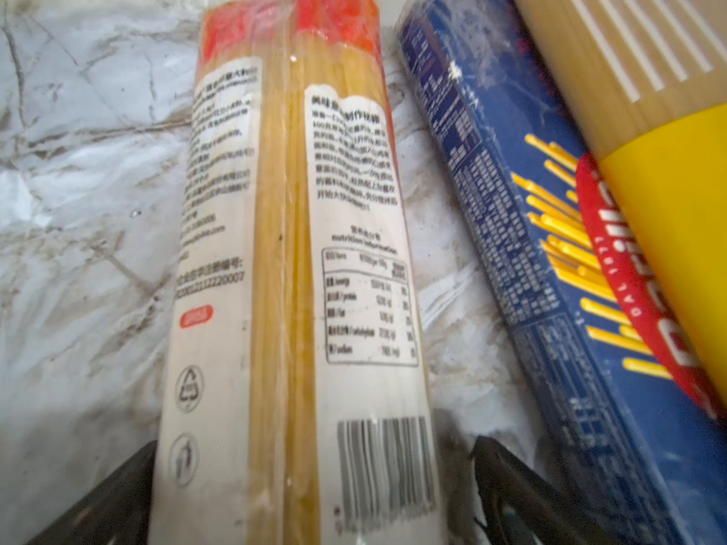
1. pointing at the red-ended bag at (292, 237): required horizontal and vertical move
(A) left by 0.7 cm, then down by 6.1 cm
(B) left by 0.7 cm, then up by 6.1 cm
B
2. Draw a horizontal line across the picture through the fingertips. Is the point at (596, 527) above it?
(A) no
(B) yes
A
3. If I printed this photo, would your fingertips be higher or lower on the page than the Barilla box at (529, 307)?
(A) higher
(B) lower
B
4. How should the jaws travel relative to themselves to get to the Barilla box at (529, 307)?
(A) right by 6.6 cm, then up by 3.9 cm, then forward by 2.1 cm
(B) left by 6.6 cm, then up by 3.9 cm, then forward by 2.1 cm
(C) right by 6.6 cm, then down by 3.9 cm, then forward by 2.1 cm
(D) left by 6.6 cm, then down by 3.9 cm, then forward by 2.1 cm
A
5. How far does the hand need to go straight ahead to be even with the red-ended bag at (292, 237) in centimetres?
1.9 cm
